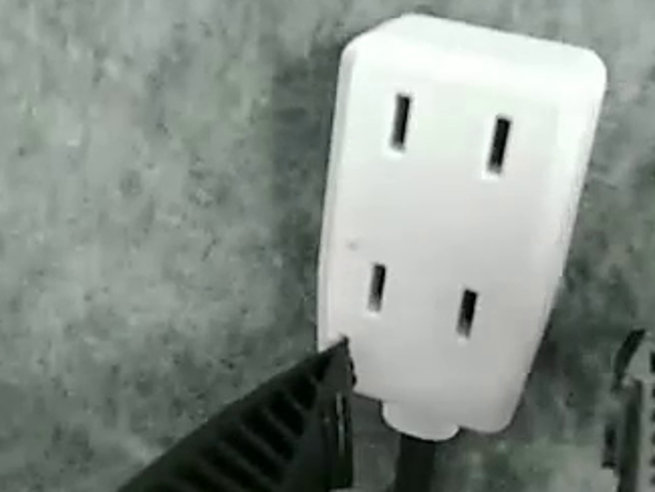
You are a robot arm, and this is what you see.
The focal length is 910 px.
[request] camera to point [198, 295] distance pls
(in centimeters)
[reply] 13.8 centimeters
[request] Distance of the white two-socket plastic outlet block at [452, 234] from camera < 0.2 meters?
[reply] yes
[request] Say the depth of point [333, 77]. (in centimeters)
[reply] 12.5 centimeters
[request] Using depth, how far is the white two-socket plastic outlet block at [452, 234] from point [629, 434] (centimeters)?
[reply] 3.2 centimeters
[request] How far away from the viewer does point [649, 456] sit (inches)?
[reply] 3.8 inches
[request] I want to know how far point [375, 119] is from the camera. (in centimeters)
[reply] 11.0 centimeters
